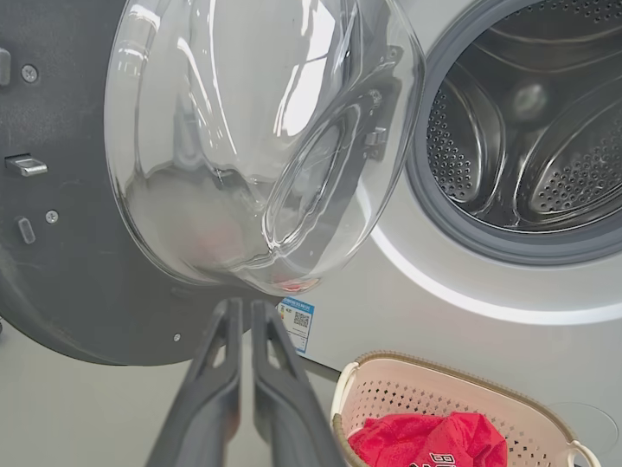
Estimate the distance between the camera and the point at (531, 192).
Somewhere near 562 mm.

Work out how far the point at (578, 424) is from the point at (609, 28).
My estimate is 500 mm.

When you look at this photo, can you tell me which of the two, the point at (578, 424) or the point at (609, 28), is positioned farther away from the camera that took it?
The point at (578, 424) is deeper.

